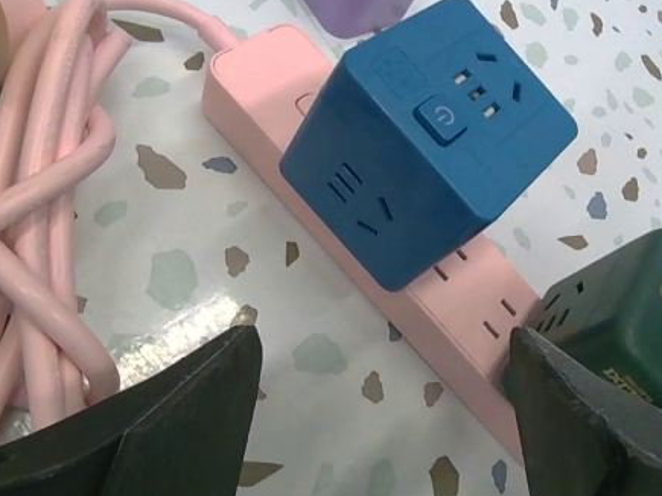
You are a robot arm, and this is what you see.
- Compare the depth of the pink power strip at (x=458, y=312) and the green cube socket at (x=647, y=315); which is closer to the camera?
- The green cube socket sits closer.
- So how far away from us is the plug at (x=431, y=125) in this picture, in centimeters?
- It's roughly 15.4 centimeters from the lens.
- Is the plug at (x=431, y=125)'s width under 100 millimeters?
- yes
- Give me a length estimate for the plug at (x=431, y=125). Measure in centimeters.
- That's around 8.1 centimeters.
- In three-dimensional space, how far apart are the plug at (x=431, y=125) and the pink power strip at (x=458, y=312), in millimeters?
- 80 millimeters or so.
